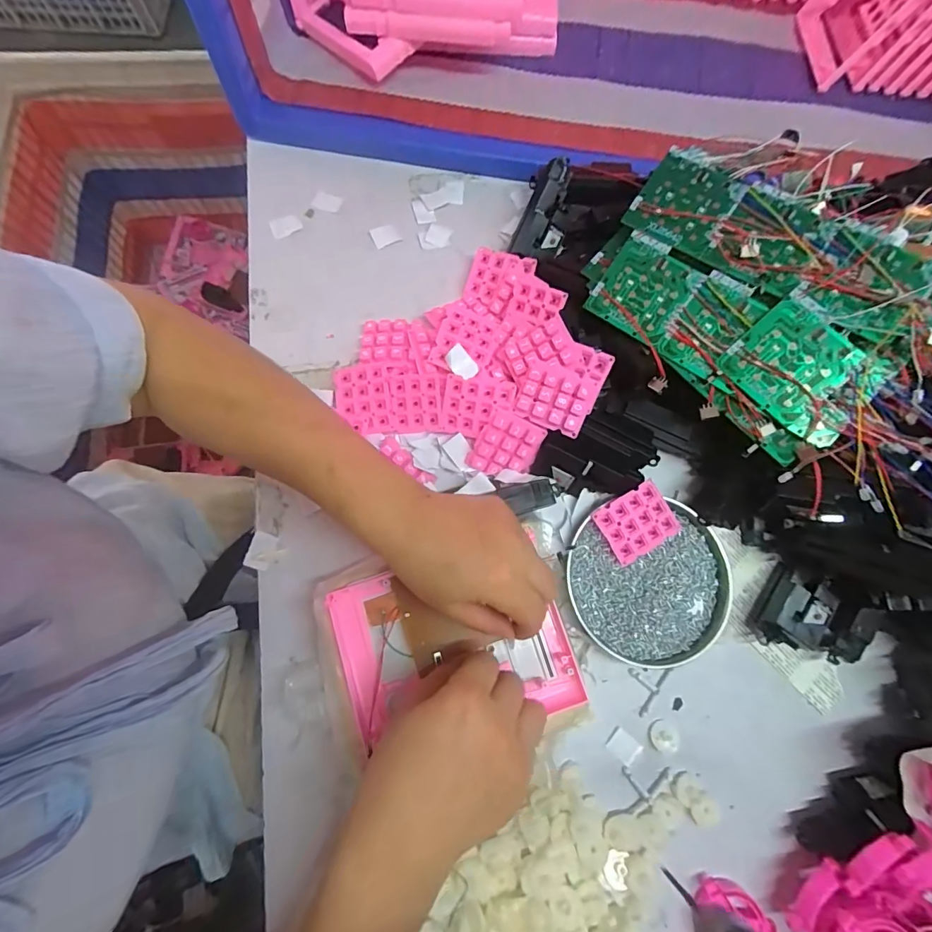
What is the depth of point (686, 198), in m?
0.37
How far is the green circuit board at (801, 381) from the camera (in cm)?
33.6
